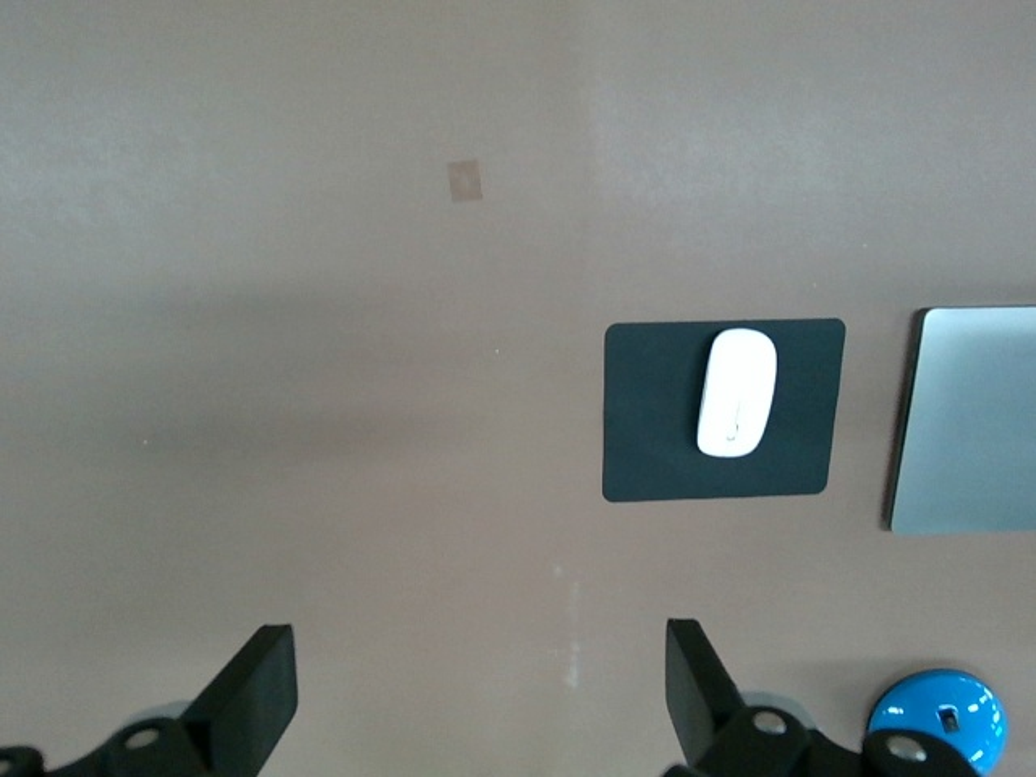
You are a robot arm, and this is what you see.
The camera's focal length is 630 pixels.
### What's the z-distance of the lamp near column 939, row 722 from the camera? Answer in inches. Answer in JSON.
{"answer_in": 24.5}

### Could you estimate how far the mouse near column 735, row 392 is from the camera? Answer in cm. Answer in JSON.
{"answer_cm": 52.6}

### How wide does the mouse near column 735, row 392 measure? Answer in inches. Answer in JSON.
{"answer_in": 2.4}

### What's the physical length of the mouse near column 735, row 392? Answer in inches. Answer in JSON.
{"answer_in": 4.4}

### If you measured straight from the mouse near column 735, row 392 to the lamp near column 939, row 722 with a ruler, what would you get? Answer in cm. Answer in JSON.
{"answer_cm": 41.7}

